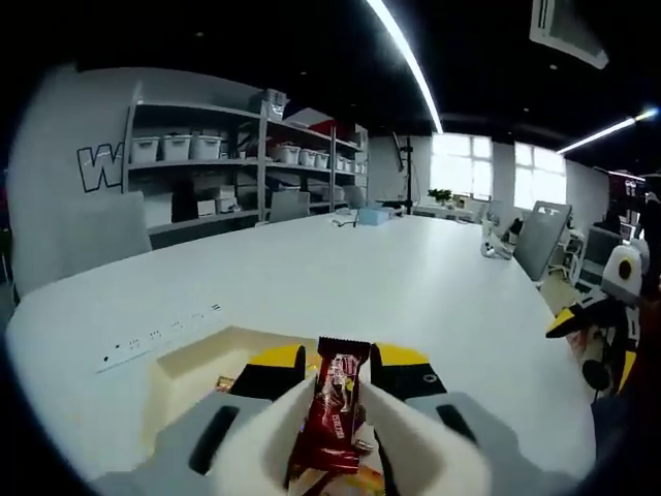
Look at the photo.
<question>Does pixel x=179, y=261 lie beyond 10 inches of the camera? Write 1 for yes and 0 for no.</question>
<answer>1</answer>
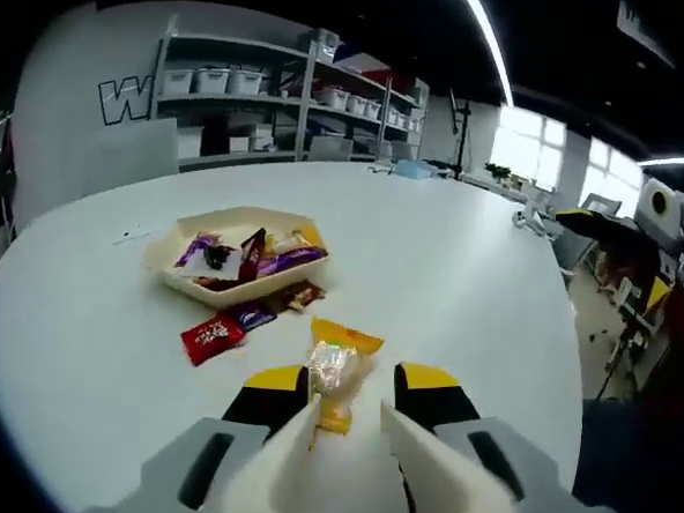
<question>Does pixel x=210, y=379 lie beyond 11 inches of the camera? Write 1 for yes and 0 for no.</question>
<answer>0</answer>
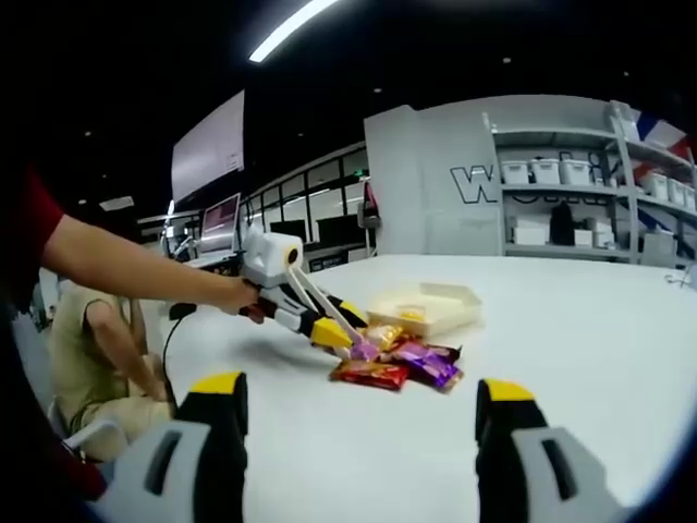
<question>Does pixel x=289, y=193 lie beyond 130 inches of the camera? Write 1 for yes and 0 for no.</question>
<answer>1</answer>
